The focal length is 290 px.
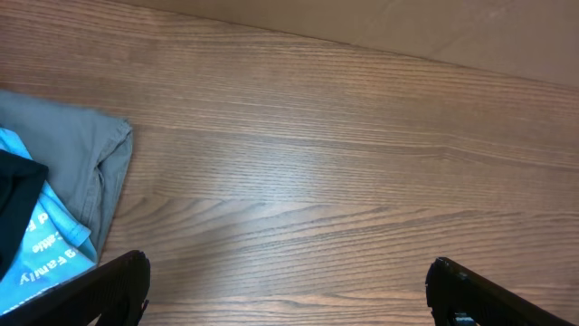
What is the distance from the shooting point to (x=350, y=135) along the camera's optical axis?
44.7cm

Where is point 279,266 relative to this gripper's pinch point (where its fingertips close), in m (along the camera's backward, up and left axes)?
(-0.291, -0.102, 0.014)

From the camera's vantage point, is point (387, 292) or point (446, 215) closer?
point (387, 292)

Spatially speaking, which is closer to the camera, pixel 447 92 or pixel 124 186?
pixel 124 186

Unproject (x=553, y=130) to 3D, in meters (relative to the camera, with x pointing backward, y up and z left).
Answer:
(-0.563, 0.064, -0.508)

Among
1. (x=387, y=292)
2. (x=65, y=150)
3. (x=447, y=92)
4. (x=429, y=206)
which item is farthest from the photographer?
(x=447, y=92)

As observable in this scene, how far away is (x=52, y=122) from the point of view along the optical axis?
0.275 metres

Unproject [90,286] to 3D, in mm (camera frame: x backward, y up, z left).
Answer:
(-69, -29, 47)

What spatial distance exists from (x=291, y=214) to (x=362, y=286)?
144mm

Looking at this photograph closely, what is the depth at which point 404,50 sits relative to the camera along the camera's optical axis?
18.90 inches

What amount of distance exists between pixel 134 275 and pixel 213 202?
29.7 centimetres

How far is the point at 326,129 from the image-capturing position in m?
0.437

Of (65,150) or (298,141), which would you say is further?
(298,141)

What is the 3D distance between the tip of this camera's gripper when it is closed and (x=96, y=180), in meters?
0.270

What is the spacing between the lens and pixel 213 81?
40.5cm

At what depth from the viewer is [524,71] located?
536mm

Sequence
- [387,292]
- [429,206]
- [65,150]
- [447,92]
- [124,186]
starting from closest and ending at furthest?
1. [65,150]
2. [124,186]
3. [387,292]
4. [429,206]
5. [447,92]

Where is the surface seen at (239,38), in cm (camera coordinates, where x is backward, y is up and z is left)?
(-42.5, 18.2, 7.5)

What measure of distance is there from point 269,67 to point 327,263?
29.0 cm

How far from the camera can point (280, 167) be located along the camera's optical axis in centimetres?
41.0

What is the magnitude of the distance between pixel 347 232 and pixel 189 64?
32.1cm

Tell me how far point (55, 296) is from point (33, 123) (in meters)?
0.291

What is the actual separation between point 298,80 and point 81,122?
0.912 ft

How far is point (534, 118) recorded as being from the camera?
554 millimetres

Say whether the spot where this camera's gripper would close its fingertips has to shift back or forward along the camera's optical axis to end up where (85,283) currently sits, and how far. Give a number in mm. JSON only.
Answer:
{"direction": "back", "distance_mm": 27}

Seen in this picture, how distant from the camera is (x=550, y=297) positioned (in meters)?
0.495

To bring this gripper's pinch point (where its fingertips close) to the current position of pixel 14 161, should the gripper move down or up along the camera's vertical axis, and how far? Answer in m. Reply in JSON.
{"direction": "up", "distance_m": 0.035}
